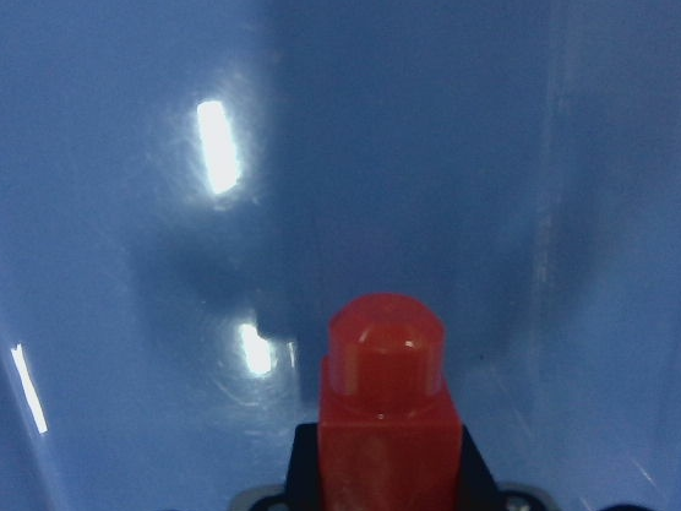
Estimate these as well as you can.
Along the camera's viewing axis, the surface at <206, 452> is 172 mm out.
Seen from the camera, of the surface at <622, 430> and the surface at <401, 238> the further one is the surface at <622, 430>.
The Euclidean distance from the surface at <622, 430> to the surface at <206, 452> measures 131 mm.
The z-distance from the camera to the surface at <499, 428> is 177 mm.
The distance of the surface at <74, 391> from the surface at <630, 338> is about 161 mm.
